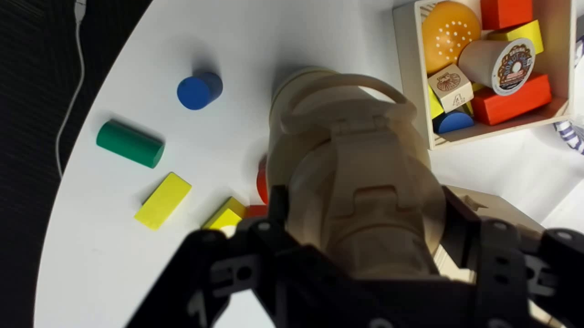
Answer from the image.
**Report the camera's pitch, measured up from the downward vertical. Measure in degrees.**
approximately 20°

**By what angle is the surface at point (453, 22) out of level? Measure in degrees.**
approximately 11°

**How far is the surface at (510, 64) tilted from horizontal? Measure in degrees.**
approximately 18°

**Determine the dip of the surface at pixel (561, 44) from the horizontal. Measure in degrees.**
approximately 82°

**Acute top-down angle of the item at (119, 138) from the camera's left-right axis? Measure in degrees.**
approximately 25°

